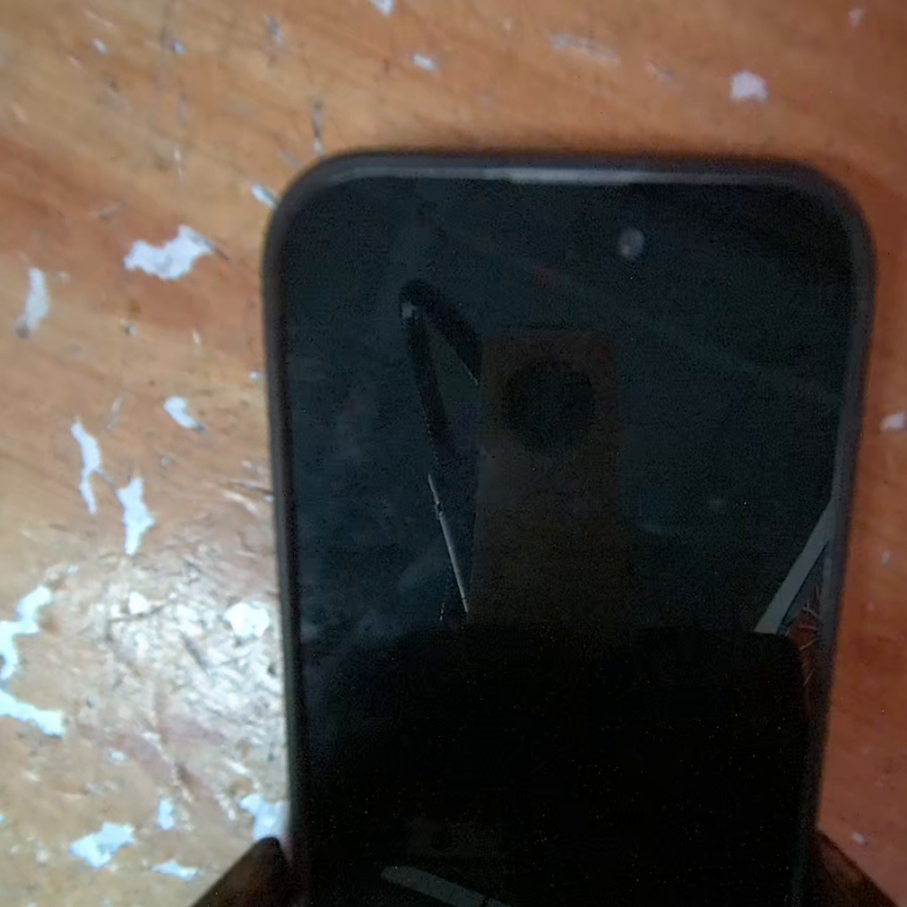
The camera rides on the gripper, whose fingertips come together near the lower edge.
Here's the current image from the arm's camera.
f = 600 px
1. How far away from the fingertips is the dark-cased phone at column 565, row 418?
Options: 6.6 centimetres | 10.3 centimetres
6.6 centimetres
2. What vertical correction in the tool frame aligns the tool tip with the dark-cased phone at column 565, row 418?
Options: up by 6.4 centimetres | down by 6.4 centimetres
up by 6.4 centimetres
